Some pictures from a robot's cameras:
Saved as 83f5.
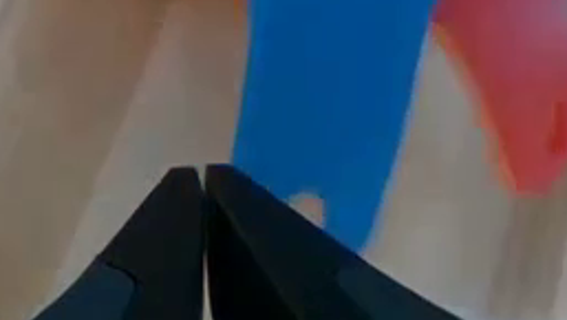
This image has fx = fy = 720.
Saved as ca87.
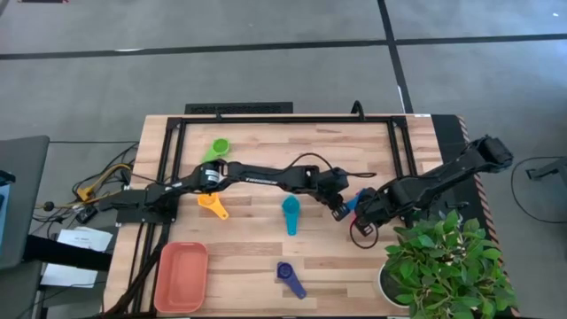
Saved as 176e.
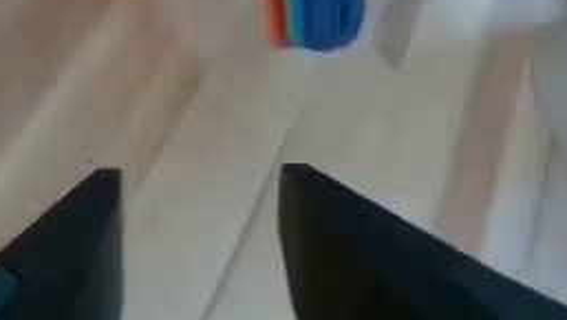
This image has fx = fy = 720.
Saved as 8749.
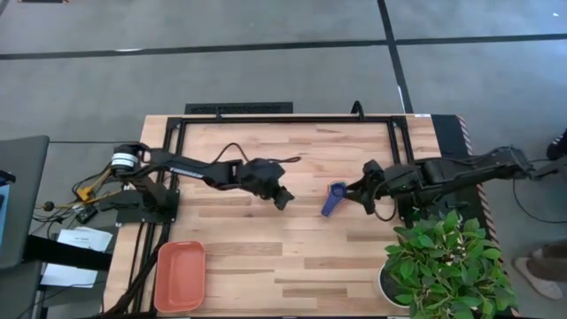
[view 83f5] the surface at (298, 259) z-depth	77 mm.
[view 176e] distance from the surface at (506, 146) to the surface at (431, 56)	73 mm.
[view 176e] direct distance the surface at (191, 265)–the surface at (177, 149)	40 mm.
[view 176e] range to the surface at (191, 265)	246 mm.
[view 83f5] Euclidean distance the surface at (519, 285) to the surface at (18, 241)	134 mm.
